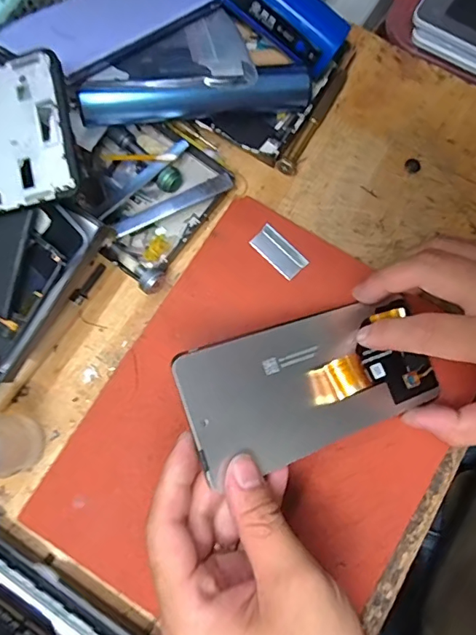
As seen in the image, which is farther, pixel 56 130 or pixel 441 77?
pixel 441 77

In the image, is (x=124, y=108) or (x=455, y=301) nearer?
(x=455, y=301)

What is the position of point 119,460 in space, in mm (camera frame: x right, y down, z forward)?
(-73, 89, 298)

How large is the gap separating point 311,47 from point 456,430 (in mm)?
263

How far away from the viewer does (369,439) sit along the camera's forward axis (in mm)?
303

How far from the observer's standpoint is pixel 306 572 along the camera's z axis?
0.689 ft

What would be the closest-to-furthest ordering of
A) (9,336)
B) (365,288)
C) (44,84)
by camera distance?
(44,84), (9,336), (365,288)

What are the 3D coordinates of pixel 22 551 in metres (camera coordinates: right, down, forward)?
(-0.128, 0.138, 0.285)

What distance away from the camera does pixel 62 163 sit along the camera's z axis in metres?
0.24

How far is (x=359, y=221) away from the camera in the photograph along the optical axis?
13.28 inches

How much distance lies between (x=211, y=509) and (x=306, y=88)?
10.73 inches

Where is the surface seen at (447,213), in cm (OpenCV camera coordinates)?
(14.8, -7.3, 33.8)

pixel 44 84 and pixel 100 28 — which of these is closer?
pixel 44 84

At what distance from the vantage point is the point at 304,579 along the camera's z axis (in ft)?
0.68

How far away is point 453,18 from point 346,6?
0.15 metres

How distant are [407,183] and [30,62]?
0.25 metres

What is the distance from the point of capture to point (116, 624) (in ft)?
0.91

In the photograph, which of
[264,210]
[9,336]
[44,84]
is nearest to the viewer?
[44,84]

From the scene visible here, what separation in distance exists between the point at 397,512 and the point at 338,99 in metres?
0.29

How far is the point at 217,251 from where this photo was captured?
32.6cm

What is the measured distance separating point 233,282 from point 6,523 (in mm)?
206

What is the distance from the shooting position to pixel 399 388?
29.5 centimetres

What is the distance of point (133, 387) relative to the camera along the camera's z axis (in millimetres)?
307
